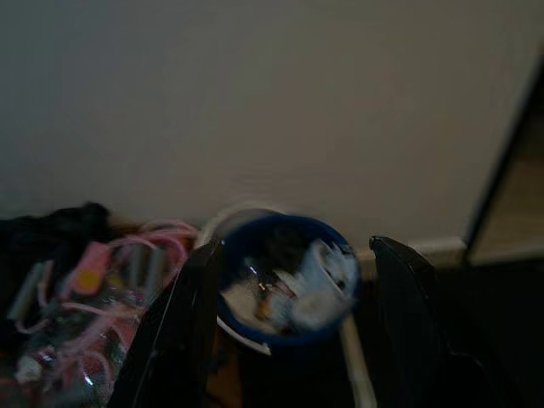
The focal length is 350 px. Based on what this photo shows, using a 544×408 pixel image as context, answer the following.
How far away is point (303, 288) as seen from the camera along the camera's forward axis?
2.385 ft

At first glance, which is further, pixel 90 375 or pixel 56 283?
pixel 56 283

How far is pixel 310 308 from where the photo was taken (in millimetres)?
667

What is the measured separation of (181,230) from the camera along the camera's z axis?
2.437ft

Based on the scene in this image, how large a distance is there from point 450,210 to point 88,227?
87.2 centimetres

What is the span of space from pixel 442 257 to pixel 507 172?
28.1cm

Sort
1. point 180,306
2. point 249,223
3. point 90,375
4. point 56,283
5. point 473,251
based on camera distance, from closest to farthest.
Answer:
point 180,306
point 90,375
point 56,283
point 249,223
point 473,251

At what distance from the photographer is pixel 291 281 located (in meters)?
0.749

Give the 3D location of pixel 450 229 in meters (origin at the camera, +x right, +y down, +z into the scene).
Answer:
(0.485, 0.077, 0.937)

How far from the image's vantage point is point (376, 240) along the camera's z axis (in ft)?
0.365

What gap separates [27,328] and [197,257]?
71.4cm

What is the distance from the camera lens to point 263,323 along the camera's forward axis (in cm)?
71.1

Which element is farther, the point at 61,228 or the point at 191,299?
the point at 61,228

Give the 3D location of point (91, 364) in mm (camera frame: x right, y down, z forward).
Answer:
(-298, 271, 572)

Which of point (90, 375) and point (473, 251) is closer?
point (90, 375)

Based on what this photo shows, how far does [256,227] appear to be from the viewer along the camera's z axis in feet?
2.633

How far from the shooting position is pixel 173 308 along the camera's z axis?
76 millimetres

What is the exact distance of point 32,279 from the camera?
2.178 ft

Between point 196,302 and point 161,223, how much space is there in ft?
2.510

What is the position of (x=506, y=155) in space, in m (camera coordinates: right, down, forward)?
(0.538, -0.104, 0.793)

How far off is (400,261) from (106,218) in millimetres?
836

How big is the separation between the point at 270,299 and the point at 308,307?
9.5cm

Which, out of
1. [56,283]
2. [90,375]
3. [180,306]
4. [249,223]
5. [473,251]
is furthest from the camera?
[473,251]
